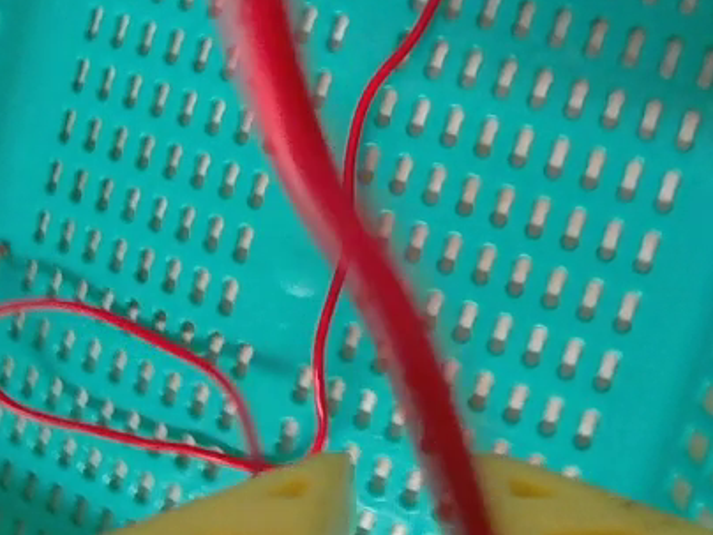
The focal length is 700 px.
> the depth at point <50, 382> in centimetres? No need to be exact.
21
> Find the depth of point <113, 392>. [centimetres] No need to be exact.
20
> How far away from the viewer does point <519, 482> sit in centimetres? No need to be exact.
8
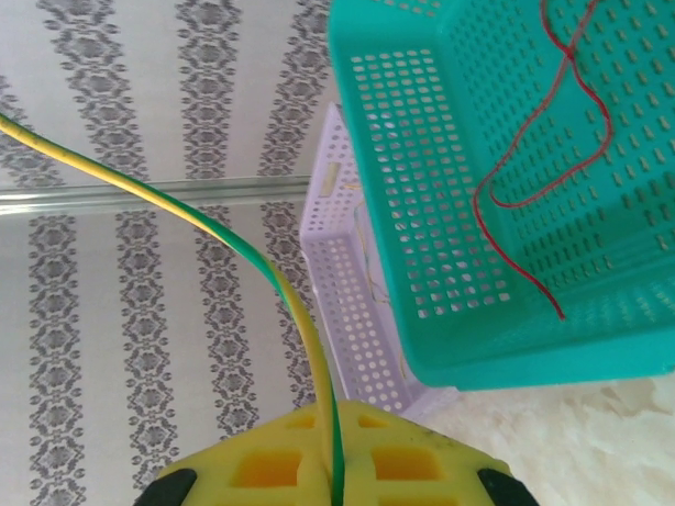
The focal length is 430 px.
> the depth at point <235, 481> in centimetres? No need to be exact.
6
> Find the depth of point <404, 372>. [centimetres] No need to be exact.
56
> How far away from the viewer does point <556, 479> sit in centimetres? No need to be exact.
34
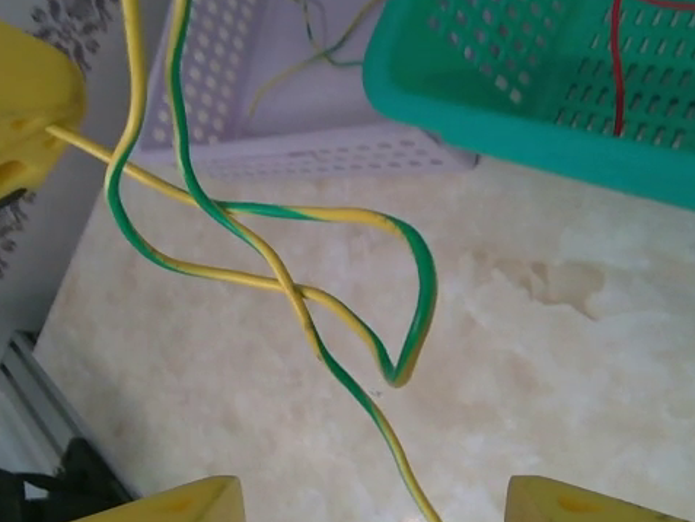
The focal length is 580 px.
> the depth at point <245, 343> in centimetres? No need to be exact.
43
> Find the depth of point <574, 47>. [centimetres] No need to be exact.
31
> How far away from the viewer does point <66, 483> sit in centimetres? No need to be exact.
48
